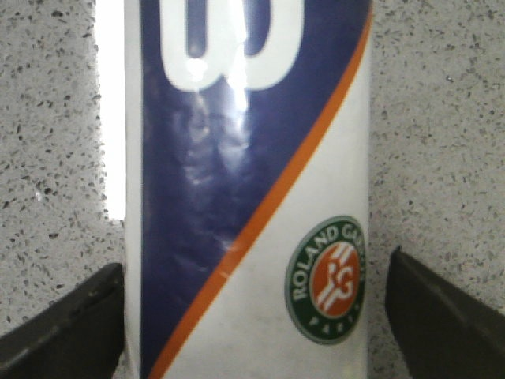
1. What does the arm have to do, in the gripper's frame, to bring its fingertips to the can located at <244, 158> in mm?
Left: 4 mm; up: 49 mm; back: 27 mm
